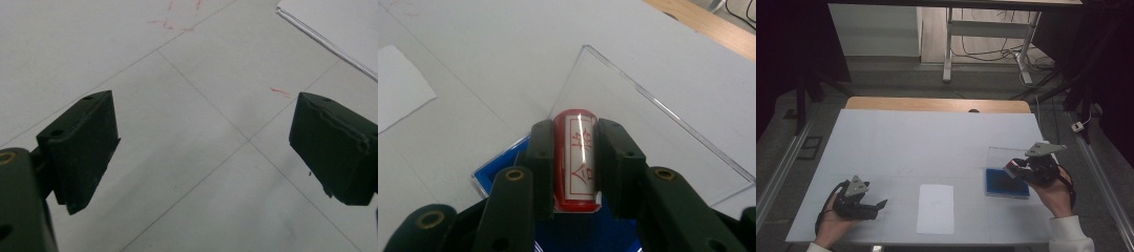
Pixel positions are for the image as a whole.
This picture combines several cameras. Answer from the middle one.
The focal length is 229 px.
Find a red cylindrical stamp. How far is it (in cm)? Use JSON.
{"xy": [576, 158], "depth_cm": 8.8}
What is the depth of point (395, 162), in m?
0.208
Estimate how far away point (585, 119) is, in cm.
9.5
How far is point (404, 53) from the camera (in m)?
0.273
